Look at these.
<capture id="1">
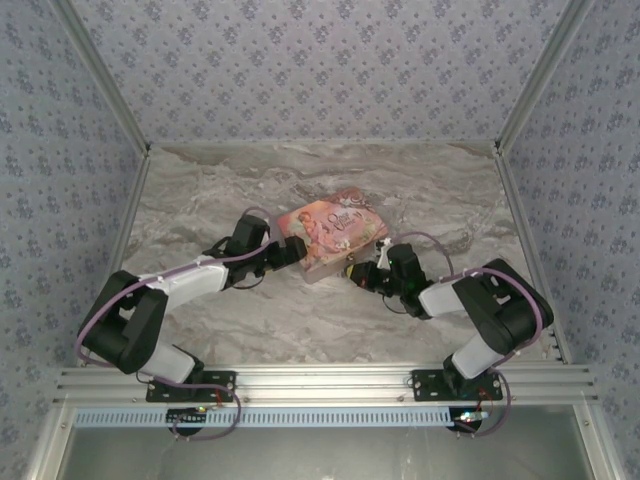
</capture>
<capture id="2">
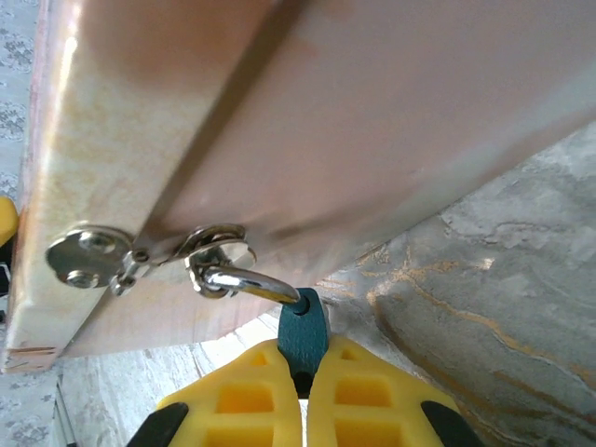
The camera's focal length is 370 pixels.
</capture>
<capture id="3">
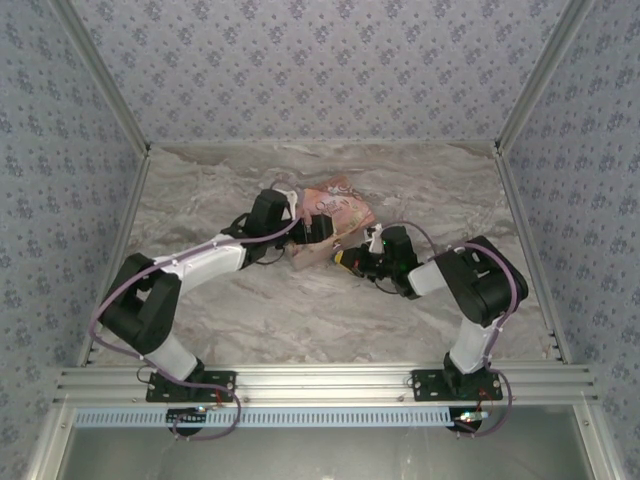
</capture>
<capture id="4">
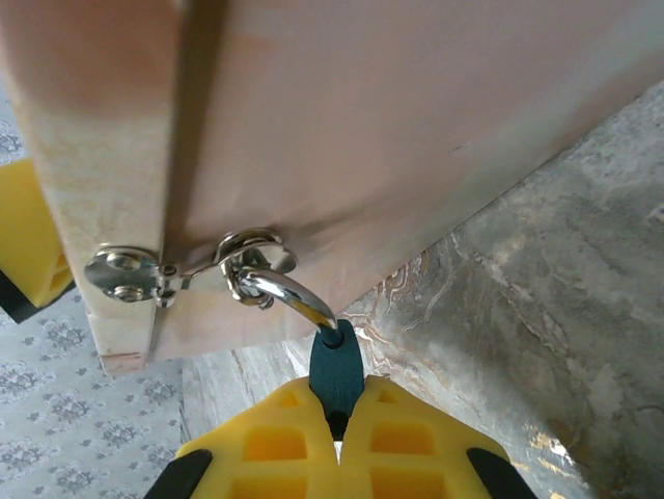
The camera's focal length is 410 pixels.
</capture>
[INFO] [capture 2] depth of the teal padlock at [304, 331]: 8.9cm
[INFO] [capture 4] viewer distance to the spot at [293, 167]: 6.6cm
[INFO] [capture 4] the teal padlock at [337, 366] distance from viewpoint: 8.8cm
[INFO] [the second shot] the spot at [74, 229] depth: 6.4cm
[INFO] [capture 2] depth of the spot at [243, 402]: 7.4cm
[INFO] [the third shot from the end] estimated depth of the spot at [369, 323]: 11.0cm
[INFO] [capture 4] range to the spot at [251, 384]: 28.4cm
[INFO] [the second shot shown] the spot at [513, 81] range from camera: 6.2cm
